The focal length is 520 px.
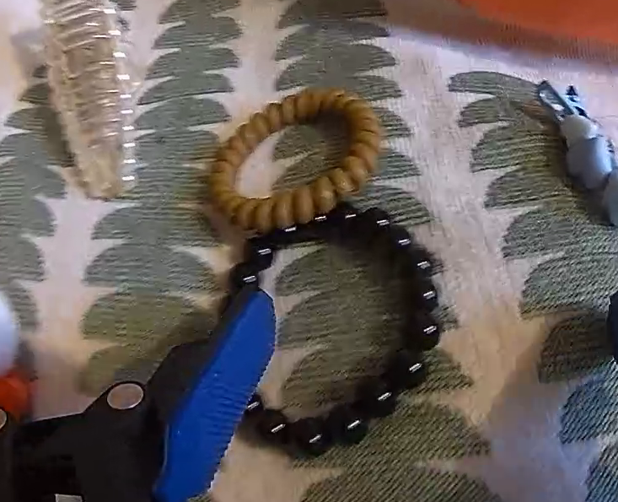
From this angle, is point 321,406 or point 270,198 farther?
point 270,198

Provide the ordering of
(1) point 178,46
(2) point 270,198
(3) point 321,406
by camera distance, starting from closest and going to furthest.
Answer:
(3) point 321,406, (2) point 270,198, (1) point 178,46

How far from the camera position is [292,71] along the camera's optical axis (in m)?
0.192

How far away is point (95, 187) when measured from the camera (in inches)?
6.87

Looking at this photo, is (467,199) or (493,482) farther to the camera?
(467,199)

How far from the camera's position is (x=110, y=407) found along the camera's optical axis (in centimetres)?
8.0

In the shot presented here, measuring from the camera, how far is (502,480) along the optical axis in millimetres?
99

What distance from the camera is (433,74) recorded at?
0.169m

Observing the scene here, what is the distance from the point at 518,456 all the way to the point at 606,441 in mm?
21

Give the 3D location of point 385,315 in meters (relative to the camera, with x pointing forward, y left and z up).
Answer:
(0.130, -0.019, -0.016)

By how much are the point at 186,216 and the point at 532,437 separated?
4.69 inches

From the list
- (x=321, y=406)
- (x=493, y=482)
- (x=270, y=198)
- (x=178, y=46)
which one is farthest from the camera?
(x=178, y=46)

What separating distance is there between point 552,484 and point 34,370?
14.5 cm

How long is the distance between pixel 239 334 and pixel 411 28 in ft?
0.464

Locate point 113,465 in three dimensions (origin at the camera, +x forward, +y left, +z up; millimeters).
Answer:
(69, 30, -32)

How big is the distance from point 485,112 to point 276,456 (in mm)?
120

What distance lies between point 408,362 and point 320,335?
2.6cm

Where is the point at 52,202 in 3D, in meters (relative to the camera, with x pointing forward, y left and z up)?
(0.177, 0.096, 0.013)

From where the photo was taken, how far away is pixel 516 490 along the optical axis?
0.098 m

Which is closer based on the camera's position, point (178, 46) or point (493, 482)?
point (493, 482)

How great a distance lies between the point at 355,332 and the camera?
0.427 feet

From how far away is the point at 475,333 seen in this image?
4.66 inches

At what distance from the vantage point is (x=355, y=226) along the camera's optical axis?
0.476 ft
